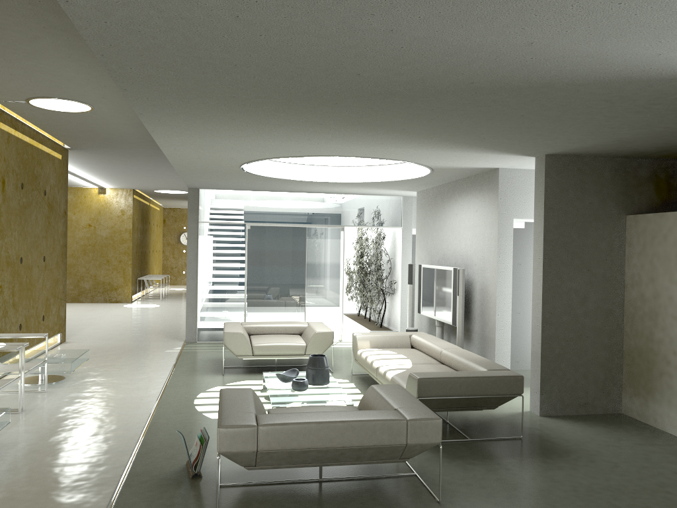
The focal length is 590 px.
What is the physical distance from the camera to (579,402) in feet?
20.1

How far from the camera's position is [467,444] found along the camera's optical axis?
16.8 ft

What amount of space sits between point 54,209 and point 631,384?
8507mm

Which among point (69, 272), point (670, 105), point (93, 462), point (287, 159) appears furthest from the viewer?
point (69, 272)

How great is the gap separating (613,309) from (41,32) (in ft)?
19.4

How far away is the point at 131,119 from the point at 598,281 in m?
5.92

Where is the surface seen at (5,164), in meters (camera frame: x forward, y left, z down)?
(7.29, 4.14, -1.11)

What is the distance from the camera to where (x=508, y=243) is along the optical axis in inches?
279

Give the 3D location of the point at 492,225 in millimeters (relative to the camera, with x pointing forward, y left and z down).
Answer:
(7199, -1896, -353)

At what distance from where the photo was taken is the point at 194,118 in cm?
465

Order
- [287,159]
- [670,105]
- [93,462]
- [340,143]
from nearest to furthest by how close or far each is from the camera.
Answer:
[670,105] → [93,462] → [340,143] → [287,159]

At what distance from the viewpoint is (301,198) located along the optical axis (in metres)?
10.6

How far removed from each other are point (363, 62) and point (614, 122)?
238 centimetres

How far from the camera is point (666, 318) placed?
5621 mm

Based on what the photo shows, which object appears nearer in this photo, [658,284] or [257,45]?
[257,45]

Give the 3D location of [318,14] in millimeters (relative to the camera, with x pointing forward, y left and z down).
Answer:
(2526, 84, -1032)

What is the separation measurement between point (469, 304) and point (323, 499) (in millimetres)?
4431

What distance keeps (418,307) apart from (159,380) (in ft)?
13.3

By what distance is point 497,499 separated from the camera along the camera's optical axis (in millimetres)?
4002

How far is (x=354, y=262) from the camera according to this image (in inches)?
501

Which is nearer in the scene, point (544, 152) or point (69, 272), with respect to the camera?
point (544, 152)

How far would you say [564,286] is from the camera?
6.09 m

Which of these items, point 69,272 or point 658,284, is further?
point 69,272
